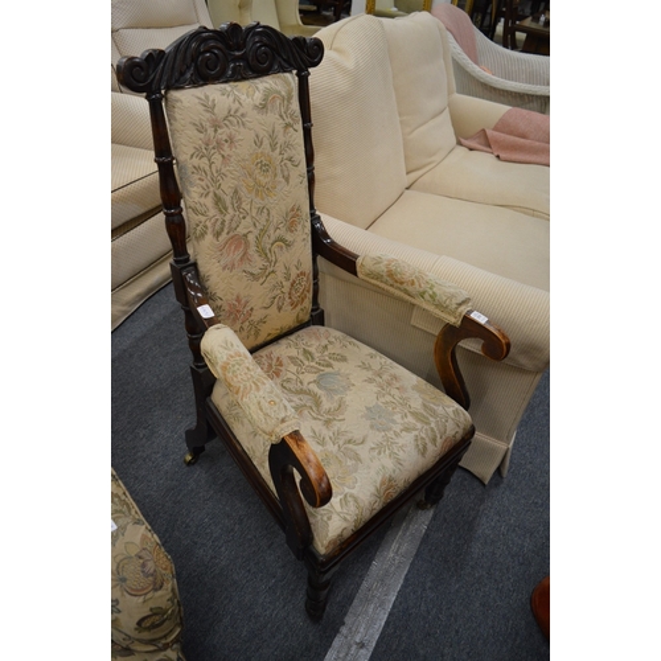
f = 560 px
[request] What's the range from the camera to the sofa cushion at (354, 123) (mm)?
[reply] 1504 millimetres
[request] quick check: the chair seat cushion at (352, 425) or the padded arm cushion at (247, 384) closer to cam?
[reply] The padded arm cushion
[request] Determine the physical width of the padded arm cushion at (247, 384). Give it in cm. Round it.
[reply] 7 centimetres
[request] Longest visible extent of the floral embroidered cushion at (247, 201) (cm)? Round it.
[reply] 54 centimetres
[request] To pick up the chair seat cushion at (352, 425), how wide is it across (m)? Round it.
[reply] 0.44 metres
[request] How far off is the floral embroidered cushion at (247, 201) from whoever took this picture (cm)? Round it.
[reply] 117 centimetres
